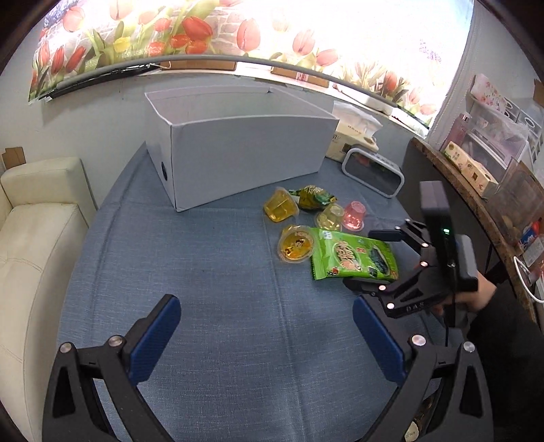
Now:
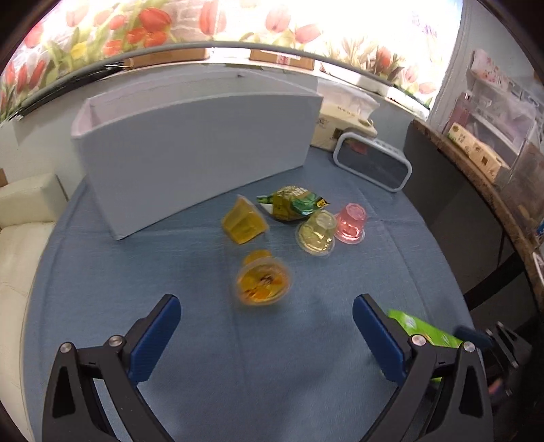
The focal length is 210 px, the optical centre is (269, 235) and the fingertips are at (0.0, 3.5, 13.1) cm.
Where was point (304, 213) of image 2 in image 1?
[323, 203]
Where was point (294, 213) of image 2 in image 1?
[315, 203]
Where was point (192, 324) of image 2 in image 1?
[243, 272]
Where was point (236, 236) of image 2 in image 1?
[273, 216]
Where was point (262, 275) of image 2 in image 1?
[297, 238]
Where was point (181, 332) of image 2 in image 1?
[234, 279]
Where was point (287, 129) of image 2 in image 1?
[311, 143]
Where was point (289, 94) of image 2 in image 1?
[313, 117]
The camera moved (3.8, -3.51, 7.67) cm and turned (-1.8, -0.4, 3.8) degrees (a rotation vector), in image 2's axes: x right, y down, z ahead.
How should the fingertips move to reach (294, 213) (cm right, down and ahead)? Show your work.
In image 1: (315, 203)
Lens distortion: too large to triangulate
Estimated depth ≈ 20.1 cm
Right of the camera = (x − centre x) × depth / focal length = (294 − 269) × 20.1 / 210 = 2.4 cm
Down from the camera = (y − centre y) × depth / focal length = (213 − 235) × 20.1 / 210 = -2.1 cm
From the fingertips = (right, down, depth) − fingertips = (2.4, -2.1, 20.1) − (0.0, 3.5, 13.1) = (2.4, -5.6, 7.0) cm
Between the fingers? no
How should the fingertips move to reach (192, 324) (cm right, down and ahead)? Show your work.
In image 1: (243, 272)
Lens distortion: too large to triangulate
Estimated depth ≈ 14.8 cm
Right of the camera ≈ -6.1 cm
Down from the camera ≈ 7.1 cm
From the fingertips = (right, down, depth) − fingertips = (-6.1, 7.1, 14.8) − (0.0, 3.5, 13.1) = (-6.1, 3.6, 1.7) cm
Between the fingers? no
